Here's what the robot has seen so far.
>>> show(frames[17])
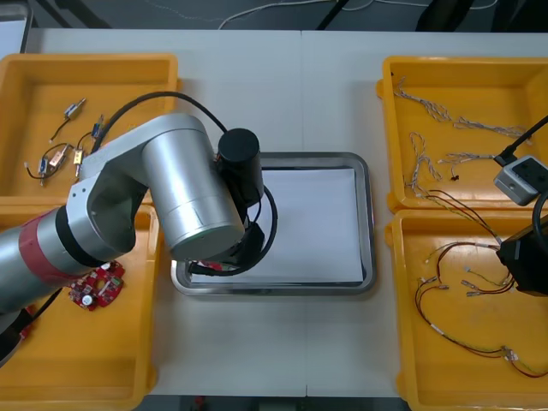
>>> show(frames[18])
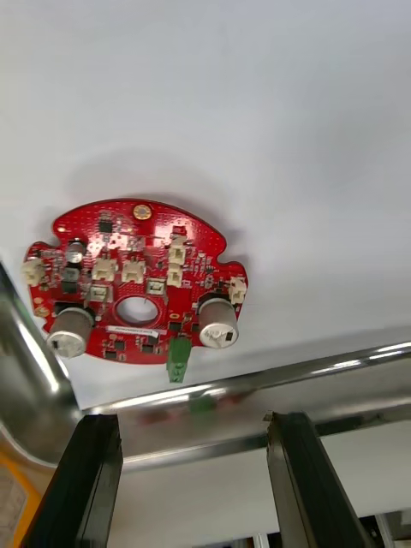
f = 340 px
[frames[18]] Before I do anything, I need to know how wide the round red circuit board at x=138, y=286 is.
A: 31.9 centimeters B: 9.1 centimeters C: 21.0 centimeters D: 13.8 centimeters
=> B: 9.1 centimeters
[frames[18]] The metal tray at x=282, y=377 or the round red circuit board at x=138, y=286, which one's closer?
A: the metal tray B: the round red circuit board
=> B: the round red circuit board
